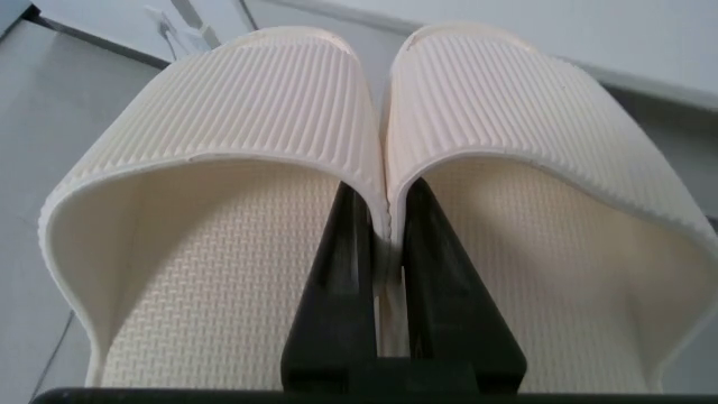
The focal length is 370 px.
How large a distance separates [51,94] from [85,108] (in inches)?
7.93

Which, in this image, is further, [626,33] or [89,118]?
[89,118]

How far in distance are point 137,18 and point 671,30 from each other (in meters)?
1.411

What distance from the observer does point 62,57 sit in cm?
157.4

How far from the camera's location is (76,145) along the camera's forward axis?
4.593 feet

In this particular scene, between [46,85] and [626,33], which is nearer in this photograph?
[626,33]

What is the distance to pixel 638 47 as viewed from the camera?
199mm

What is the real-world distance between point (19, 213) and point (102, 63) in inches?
26.39

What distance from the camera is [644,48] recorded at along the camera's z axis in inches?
7.80

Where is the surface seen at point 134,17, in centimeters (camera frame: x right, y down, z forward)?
(-72.0, -59.6, 119.2)

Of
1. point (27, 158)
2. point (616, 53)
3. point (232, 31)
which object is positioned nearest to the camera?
point (616, 53)

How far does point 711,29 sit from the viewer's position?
0.645 ft

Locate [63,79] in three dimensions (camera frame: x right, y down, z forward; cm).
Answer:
(-121.9, -50.7, 153.0)

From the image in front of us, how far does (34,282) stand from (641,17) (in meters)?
1.650

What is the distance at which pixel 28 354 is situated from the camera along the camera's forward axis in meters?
1.145

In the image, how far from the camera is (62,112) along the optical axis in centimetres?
147.0

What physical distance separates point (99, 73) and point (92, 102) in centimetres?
14.1

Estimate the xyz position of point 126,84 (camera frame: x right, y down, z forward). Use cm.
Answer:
(-91.6, -46.3, 146.4)

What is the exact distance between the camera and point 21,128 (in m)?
1.476

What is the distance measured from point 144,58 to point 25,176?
63.0 cm

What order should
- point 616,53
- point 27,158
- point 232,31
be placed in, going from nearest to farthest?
point 616,53 → point 232,31 → point 27,158

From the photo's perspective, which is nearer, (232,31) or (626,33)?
(626,33)

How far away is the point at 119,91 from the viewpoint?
1.458 metres
